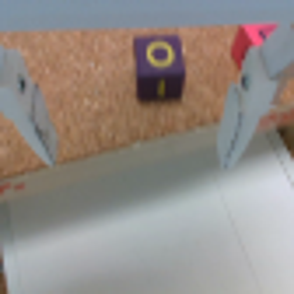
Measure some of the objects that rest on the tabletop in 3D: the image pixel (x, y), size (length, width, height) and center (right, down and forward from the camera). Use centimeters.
1. purple cube: [159, 61]; [3.6, 3.5, 3.5]; [0.8, -5.8, 27.9] cm

